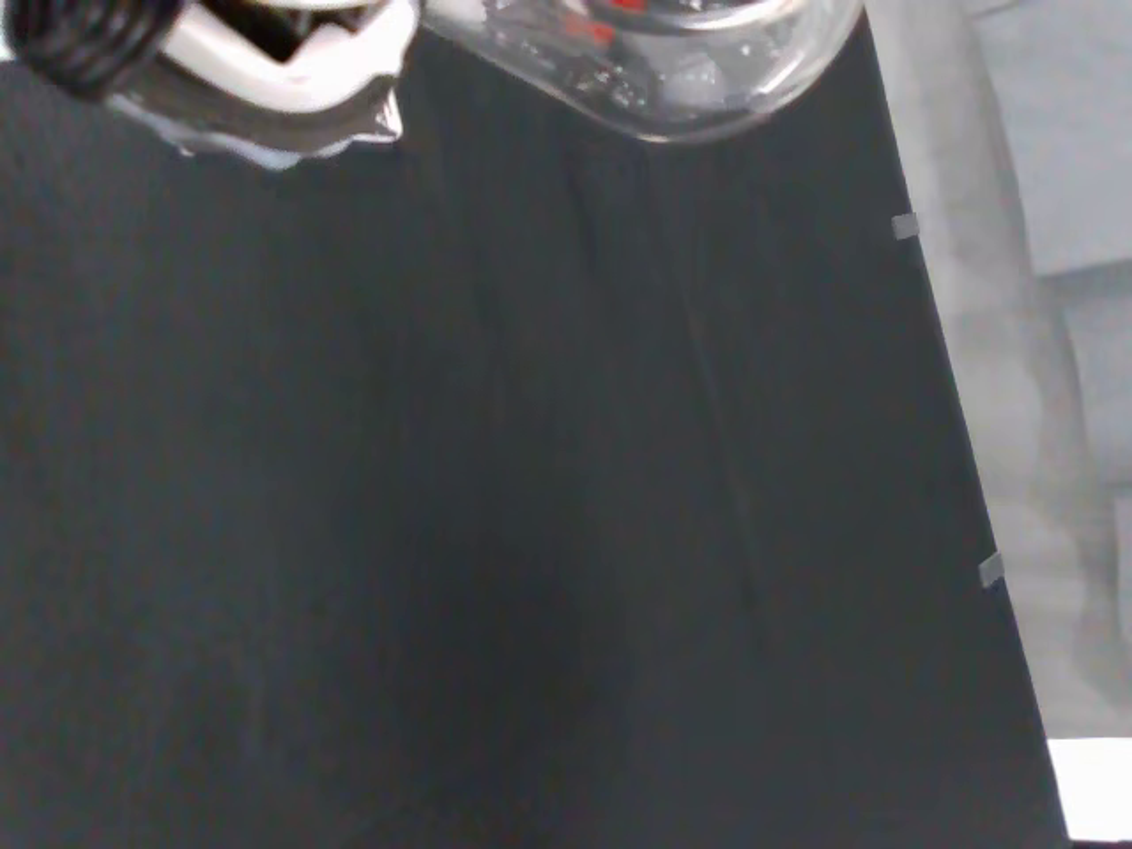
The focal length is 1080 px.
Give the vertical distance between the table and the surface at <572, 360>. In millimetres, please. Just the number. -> 0
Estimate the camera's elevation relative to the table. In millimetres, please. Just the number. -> 336
